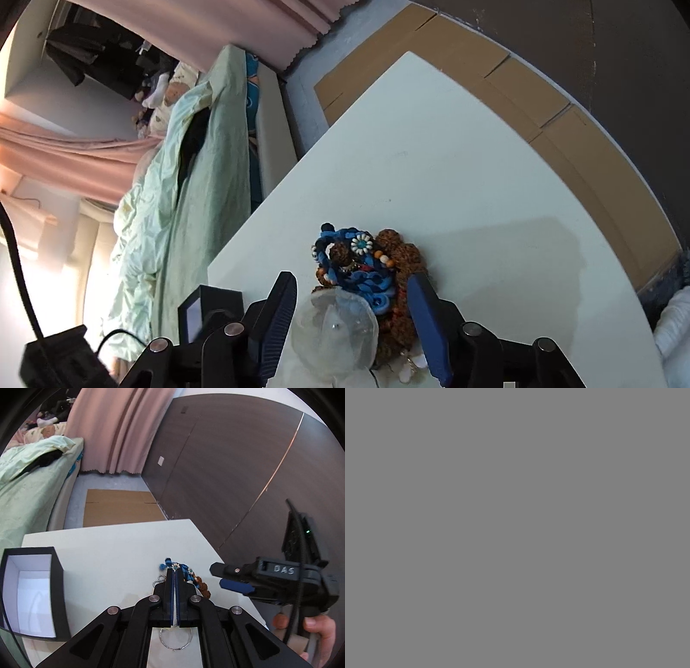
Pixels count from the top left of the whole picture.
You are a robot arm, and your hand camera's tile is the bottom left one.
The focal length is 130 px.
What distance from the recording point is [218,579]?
267 mm

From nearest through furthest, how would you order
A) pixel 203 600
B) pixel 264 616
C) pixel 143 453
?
pixel 203 600
pixel 264 616
pixel 143 453

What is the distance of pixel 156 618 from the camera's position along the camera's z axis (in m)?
0.066

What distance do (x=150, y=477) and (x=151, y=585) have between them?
1.407 meters

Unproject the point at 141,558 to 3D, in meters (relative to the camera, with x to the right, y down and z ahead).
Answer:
(-0.059, 0.039, 0.237)

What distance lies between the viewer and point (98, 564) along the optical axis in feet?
0.633

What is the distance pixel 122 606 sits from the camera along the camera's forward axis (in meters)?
0.164

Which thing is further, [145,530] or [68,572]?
[145,530]

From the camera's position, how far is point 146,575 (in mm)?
218

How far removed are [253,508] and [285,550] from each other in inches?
17.12

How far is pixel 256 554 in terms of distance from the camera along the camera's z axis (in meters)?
0.533

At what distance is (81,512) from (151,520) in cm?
56.3

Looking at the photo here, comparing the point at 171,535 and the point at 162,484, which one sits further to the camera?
the point at 162,484

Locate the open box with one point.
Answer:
(58,582)

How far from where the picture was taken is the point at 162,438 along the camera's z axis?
1123mm

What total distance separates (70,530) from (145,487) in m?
1.335

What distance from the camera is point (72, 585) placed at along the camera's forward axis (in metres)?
0.148

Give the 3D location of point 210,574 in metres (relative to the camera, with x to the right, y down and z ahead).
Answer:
(0.078, 0.079, 0.270)
